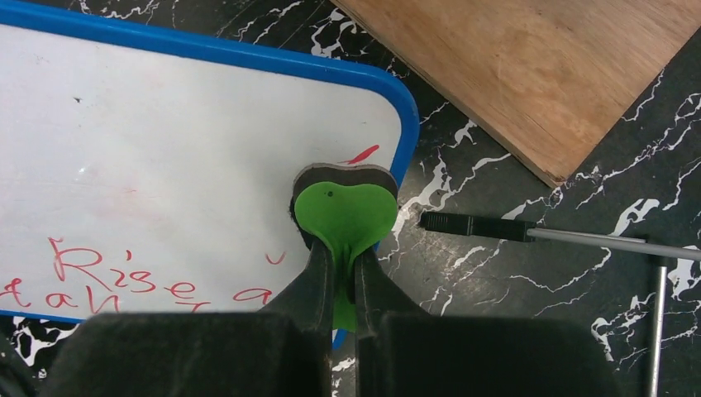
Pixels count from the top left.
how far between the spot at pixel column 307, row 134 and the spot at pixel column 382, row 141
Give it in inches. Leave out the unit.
1.0

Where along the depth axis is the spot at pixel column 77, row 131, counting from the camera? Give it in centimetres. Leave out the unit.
12.5

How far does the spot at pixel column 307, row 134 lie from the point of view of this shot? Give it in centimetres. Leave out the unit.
12.0

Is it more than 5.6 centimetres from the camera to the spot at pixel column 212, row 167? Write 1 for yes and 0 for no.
1

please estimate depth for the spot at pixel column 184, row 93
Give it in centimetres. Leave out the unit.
11.3

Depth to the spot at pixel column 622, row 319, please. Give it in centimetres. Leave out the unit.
25.2

